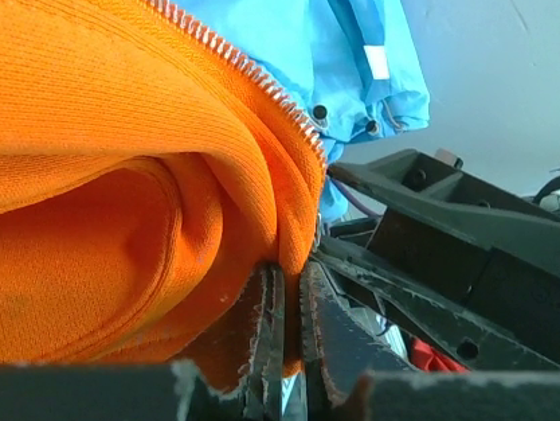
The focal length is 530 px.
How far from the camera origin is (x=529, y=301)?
0.209 m

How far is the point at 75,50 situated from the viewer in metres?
0.092

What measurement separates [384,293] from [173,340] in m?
0.078

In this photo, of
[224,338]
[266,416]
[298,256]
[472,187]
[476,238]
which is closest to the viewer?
[266,416]

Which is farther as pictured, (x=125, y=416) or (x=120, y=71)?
(x=120, y=71)

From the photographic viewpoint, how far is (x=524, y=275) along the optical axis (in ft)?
0.691

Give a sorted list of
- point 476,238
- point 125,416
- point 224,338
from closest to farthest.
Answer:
point 125,416 < point 224,338 < point 476,238

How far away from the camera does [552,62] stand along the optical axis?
644 millimetres

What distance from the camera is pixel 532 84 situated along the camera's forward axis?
0.663m

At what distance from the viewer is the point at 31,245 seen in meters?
0.140

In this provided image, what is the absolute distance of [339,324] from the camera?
0.312 feet

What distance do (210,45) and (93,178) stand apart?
0.044 meters

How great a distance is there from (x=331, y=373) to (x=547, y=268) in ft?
0.509

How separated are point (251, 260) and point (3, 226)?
2.57 inches

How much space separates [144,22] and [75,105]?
0.068 feet

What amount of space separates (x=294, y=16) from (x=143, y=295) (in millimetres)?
420

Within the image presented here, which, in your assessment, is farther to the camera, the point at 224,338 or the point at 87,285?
the point at 87,285

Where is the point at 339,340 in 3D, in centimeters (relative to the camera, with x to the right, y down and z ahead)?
(1.0, 2.2, 8.7)

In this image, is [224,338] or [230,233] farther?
[230,233]

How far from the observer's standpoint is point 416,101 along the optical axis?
0.624 meters

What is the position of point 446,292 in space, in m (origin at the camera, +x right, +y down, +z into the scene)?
(0.072, 0.036, 0.226)

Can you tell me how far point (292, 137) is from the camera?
0.412 feet

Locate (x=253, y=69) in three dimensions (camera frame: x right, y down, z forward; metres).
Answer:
(-0.006, -0.031, 0.116)
